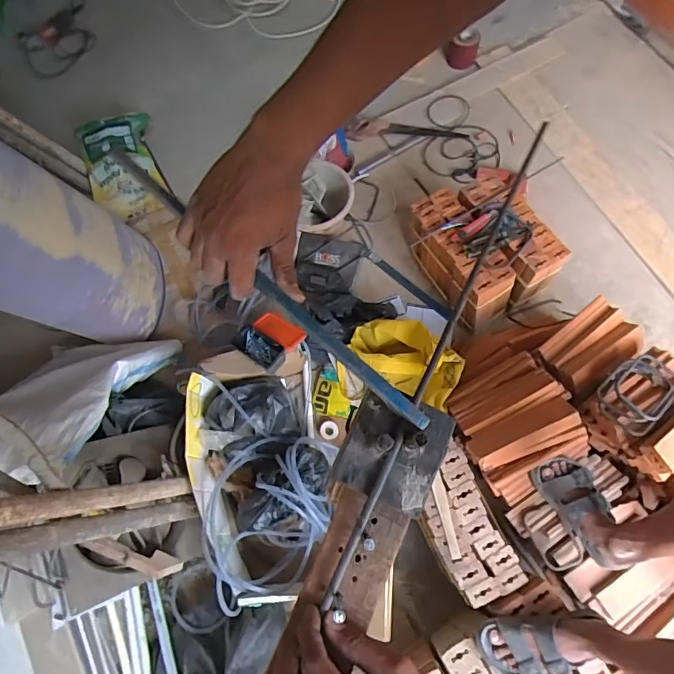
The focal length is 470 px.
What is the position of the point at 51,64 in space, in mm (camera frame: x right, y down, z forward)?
(-1176, -1124, 1943)

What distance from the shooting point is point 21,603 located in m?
1.034

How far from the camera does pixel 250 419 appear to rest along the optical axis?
1222mm

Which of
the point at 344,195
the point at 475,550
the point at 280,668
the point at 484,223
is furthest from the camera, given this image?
the point at 344,195

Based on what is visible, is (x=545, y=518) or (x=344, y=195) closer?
(x=545, y=518)

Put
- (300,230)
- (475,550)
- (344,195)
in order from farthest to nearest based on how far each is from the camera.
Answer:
(344,195) > (300,230) > (475,550)

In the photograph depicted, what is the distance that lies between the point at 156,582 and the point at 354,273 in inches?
39.26

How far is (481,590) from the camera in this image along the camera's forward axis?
0.984 m

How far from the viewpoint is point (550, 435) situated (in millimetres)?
1017

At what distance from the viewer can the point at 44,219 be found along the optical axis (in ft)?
3.675

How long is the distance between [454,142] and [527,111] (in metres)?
0.366

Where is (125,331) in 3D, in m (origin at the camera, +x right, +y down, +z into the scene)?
(-0.613, -0.015, 1.368)

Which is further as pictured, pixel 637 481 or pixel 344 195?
pixel 344 195

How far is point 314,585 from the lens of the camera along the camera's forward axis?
367 millimetres

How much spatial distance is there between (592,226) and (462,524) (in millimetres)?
1092

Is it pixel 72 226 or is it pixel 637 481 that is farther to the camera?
pixel 72 226

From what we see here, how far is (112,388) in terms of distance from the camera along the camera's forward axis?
1.176 m

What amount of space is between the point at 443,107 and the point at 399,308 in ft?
2.596

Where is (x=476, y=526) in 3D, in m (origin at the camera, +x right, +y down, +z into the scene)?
(0.307, 0.416, 1.036)

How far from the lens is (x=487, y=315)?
4.388ft

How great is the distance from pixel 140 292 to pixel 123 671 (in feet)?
3.260

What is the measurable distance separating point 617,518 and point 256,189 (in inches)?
42.82

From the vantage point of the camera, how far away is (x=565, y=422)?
1.012 metres
